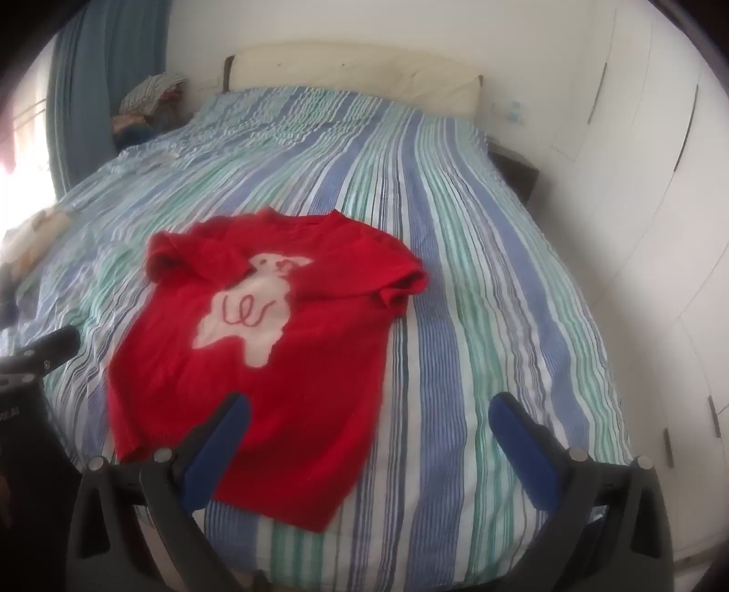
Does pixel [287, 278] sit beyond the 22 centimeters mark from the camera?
Yes
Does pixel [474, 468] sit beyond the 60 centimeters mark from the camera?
No
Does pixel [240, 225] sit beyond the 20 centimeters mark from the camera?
Yes
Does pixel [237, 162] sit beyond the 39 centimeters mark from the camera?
Yes
